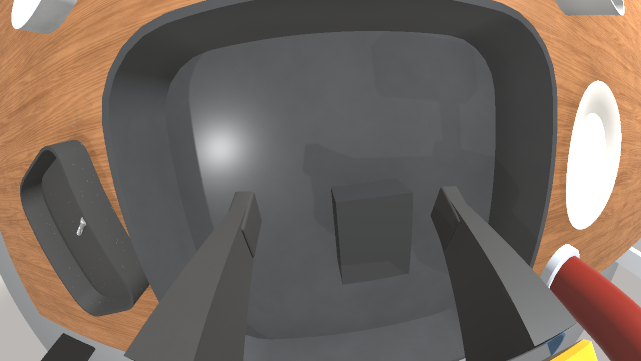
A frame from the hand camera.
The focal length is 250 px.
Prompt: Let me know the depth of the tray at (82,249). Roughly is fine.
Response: 19 centimetres

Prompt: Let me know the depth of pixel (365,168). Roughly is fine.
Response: 19 centimetres

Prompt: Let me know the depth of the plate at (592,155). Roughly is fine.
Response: 20 centimetres

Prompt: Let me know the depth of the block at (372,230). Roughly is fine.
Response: 16 centimetres

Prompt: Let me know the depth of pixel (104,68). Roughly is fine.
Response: 15 centimetres

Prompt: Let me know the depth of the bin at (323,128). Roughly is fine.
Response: 18 centimetres

